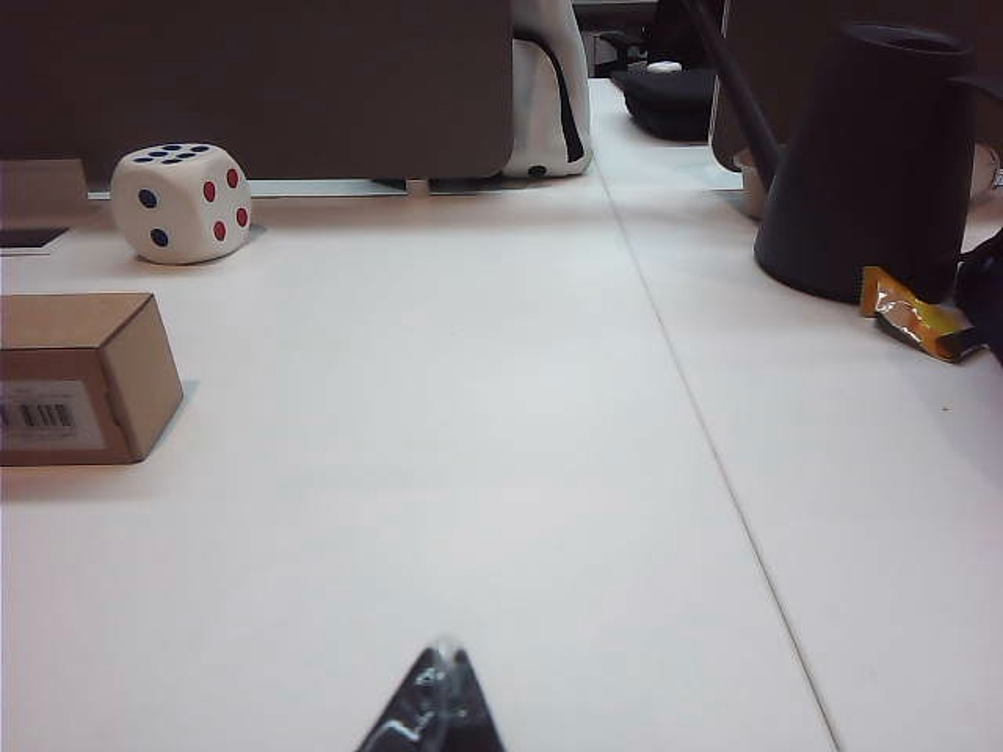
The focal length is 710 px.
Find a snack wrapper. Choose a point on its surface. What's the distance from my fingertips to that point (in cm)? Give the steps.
Where the fingertips would meet: pixel (444, 651), depth ≈ 9.6 cm
Snack wrapper: pixel (917, 317), depth ≈ 46.0 cm
Forward = object depth − fingertip depth = 46.0 − 9.6 = 36.4 cm
Right of the fingertips ≈ 27.0 cm
Down from the fingertips ≈ -7.3 cm
Straight-line distance = √(forward² + right² + down²) = √(36.4² + 27.0² + (-7.3)²) = 45.9 cm
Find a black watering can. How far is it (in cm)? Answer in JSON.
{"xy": [870, 155], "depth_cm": 47.4}
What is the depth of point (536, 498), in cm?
33.6
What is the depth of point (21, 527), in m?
0.32
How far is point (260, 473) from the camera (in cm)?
35.5
